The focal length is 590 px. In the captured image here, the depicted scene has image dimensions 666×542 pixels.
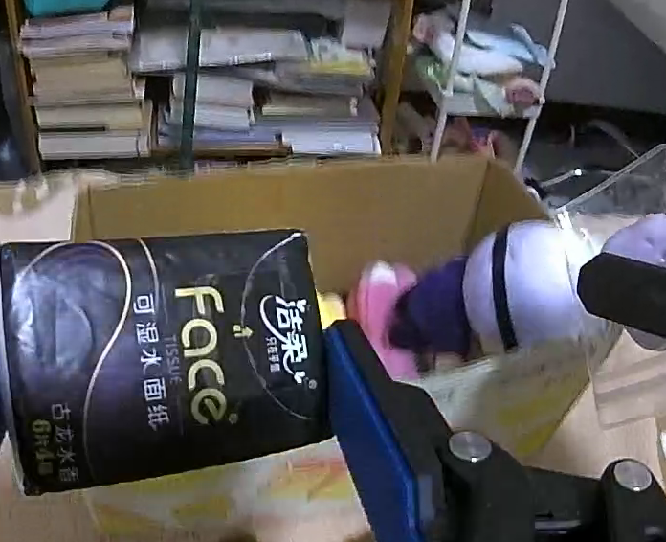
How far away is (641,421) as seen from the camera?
35.3 cm

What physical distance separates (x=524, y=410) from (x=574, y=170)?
42.54 inches

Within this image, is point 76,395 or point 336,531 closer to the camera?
point 76,395

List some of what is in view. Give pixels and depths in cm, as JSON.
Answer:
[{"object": "black tissue pack", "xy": [161, 354], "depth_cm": 10.0}]

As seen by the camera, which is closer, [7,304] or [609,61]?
[7,304]

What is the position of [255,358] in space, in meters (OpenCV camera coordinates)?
(-0.014, 0.016, 0.109)

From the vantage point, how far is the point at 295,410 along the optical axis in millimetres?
112

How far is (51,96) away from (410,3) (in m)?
0.643

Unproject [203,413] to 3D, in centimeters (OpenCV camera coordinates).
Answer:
(-2.2, 2.6, 10.2)

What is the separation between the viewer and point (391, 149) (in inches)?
46.35

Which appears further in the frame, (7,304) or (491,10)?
(491,10)

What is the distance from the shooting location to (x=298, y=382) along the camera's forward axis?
0.113 meters

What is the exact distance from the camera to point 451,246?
38.1cm

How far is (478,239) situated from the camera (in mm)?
369

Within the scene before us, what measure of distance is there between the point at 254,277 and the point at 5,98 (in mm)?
1017

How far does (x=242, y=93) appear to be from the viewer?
39.79 inches

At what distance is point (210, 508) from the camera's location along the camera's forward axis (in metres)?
0.244

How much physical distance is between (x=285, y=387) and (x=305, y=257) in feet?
0.089
